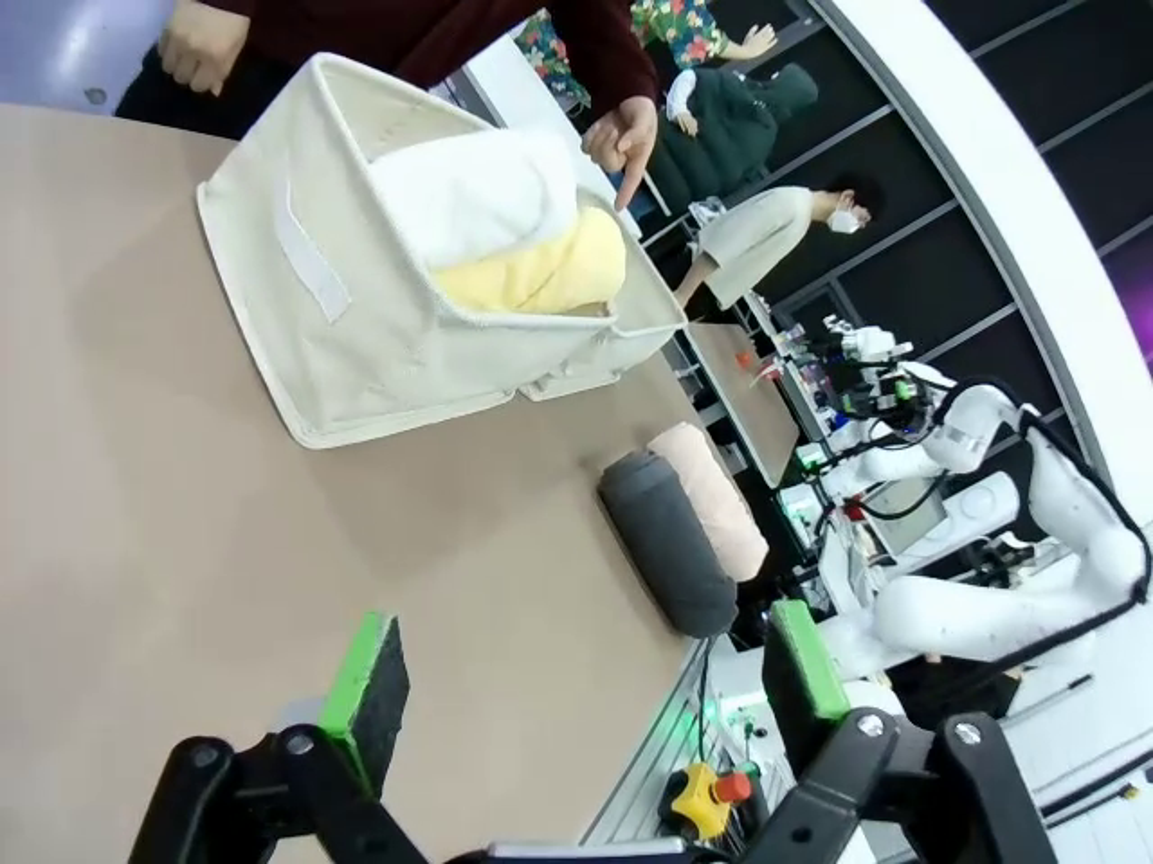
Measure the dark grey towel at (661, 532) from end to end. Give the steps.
Actual size ≈ 20.2 cm
Endpoints: (622, 460), (716, 632)
Size in the image = √((716 − 622)² + (632 − 460)²) = 196 px
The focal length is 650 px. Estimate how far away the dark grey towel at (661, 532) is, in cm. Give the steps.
Depth = focal length × actual size ÷ size in the image = 650 × 20.2 ÷ 196 = 67.0 cm
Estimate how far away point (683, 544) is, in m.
0.636
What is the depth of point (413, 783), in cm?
31.8
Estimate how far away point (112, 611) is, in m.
0.230
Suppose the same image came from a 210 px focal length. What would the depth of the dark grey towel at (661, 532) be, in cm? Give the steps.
Depth = focal length × actual size ÷ size in the image = 210 × 20.2 ÷ 196 = 21.6 cm
